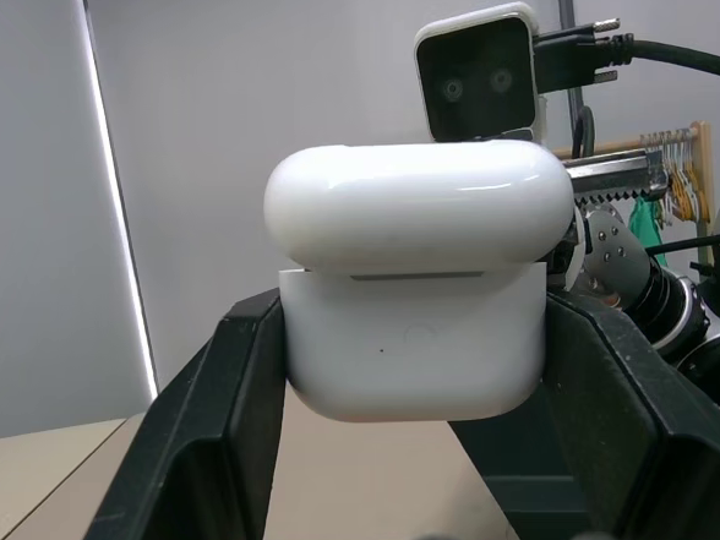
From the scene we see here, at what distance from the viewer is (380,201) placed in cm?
7.3

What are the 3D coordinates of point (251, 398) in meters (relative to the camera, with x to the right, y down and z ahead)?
(-0.015, 0.018, 0.067)

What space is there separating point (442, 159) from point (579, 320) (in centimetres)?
3.5

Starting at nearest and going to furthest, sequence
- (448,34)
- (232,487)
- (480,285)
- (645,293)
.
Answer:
(232,487), (480,285), (448,34), (645,293)

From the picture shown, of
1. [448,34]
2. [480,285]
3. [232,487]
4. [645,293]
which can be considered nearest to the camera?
[232,487]

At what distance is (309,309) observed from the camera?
8.9 centimetres

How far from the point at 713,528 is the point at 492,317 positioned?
0.140 ft

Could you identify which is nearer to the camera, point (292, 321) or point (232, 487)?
point (232, 487)

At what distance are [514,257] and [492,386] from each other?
0.084 ft

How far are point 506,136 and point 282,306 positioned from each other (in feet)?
0.370

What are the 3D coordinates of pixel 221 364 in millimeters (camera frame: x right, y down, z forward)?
(-20, 14, 69)

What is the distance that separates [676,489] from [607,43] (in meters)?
0.155

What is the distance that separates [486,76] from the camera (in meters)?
0.165

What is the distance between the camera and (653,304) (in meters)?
0.271

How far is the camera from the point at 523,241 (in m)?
0.075

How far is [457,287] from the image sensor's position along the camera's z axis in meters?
0.087

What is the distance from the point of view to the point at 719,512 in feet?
0.187

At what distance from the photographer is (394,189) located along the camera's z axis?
2.87 inches

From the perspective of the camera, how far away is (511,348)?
0.087 meters

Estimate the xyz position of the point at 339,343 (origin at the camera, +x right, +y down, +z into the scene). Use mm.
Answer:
(-4, 14, 88)

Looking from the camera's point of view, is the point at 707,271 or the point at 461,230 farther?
the point at 707,271

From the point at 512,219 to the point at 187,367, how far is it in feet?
0.175

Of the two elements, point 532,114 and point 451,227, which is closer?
point 451,227
